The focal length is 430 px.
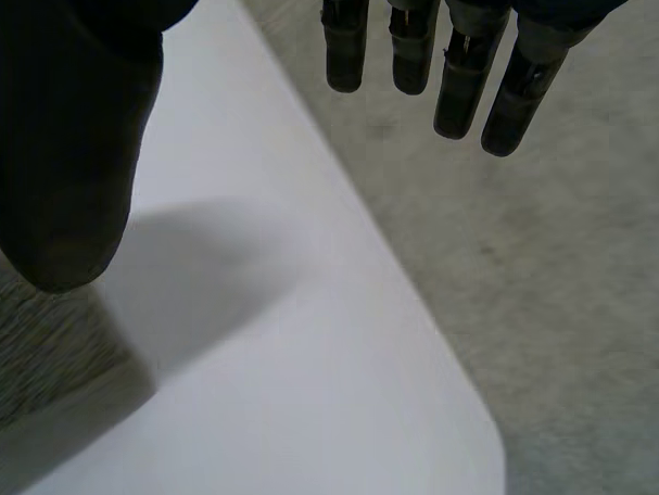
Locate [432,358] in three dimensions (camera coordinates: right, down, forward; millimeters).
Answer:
(119, 128, 493)

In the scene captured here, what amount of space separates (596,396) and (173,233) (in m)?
0.543

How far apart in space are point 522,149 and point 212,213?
0.376m

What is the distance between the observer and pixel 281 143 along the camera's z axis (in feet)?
1.467

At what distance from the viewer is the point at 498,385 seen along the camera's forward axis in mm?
580

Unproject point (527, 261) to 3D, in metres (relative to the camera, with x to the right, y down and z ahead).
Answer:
(0.244, 0.017, 0.529)

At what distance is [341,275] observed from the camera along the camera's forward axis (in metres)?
0.414

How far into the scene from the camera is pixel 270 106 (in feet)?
1.536

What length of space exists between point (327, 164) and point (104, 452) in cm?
39.1

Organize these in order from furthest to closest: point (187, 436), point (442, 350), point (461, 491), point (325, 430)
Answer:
point (442, 350) → point (461, 491) → point (325, 430) → point (187, 436)

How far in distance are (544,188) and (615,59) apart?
148mm

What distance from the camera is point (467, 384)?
1.842 ft

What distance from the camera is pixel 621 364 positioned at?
514 mm

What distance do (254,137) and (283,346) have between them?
0.212m

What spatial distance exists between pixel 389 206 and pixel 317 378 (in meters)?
0.326

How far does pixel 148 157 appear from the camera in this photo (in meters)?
0.287

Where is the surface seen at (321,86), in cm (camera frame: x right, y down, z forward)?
(-1.0, -22.0, 58.0)

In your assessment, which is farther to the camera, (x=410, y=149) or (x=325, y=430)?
(x=410, y=149)

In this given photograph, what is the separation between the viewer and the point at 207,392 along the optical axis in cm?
23.0

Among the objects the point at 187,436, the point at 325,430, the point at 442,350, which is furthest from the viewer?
the point at 442,350

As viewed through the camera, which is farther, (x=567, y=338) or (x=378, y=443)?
(x=567, y=338)

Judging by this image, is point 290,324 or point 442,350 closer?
point 290,324

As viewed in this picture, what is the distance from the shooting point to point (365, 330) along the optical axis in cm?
39.5
